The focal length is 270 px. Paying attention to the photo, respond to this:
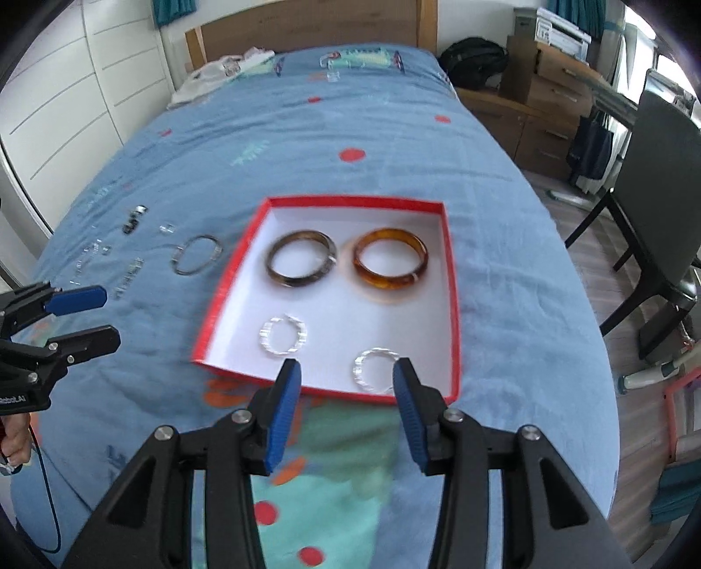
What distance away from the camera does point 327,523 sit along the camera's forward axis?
0.145 m

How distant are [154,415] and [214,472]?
0.228 metres

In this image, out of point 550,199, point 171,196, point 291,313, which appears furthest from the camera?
point 550,199

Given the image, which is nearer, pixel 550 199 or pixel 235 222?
pixel 235 222

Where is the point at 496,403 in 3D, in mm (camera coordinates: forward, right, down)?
(183, 122, 89)

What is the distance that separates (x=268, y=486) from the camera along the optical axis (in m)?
0.163

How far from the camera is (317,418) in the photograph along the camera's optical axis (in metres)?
0.193

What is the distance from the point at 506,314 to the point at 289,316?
20.8cm

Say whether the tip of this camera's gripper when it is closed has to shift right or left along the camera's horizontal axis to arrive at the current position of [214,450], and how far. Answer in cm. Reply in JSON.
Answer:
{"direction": "left", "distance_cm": 3.6}

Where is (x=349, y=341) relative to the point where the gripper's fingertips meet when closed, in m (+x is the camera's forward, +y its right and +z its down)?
(0.101, 0.002, 0.004)

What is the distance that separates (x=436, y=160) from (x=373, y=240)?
226 mm

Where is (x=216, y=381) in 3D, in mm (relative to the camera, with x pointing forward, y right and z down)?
(211, -116, 78)

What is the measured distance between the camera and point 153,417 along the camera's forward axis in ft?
0.638

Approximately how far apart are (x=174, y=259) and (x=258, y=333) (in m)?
0.176

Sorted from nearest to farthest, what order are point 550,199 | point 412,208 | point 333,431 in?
point 333,431, point 412,208, point 550,199

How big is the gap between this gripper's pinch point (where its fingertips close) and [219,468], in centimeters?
8.5

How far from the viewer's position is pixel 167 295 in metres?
0.265

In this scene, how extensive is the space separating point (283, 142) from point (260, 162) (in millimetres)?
83

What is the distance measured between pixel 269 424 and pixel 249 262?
9.00 inches

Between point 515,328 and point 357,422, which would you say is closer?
point 357,422

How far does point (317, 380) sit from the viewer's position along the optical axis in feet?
0.697

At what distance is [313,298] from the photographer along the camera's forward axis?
10.09 inches

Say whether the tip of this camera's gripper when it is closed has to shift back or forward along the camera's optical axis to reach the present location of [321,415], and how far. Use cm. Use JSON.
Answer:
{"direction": "forward", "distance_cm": 6.5}

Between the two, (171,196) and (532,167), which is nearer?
(171,196)

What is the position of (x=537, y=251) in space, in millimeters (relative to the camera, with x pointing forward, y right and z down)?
(275, 242, -55)

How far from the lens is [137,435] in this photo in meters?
0.184

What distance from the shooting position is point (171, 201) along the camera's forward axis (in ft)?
1.241
